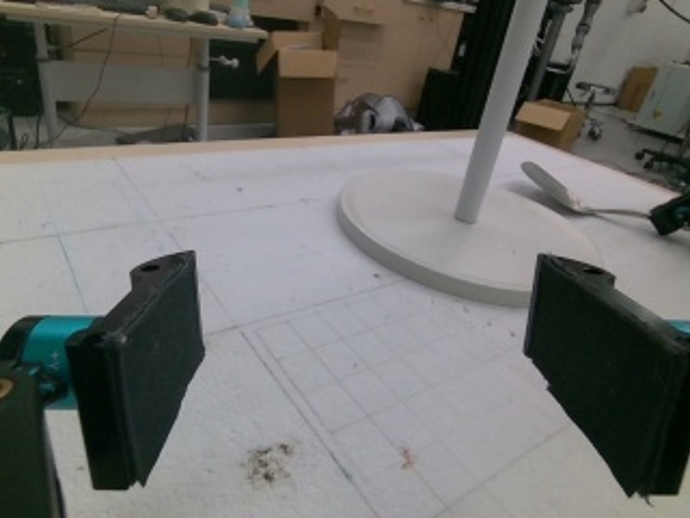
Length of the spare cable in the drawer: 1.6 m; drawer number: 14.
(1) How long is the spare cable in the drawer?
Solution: 1.6 m
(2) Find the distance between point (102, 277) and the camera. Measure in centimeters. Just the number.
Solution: 25.8
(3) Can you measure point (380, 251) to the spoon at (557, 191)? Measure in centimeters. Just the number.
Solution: 26.1
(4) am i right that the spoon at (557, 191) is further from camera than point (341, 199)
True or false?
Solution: True
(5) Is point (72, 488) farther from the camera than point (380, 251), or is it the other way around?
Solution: point (380, 251)
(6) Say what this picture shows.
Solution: An open black gripper is in front of a white table with a round-based stand and a spoon-like utensil on the right, in a cluttered room.
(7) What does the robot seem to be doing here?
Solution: It seems to be holding its open gripper over a white tabletop, though the exact task isn't clear.
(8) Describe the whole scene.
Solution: Two black gripper fingers reach in from the left and right over a white surface marked with grid lines and dark smudges. A pale pole on a round base stands on the table, with a spoon-like utensil to its right. Behind it are cardboard boxes, another table and other items in what looks like a workshop or lab.
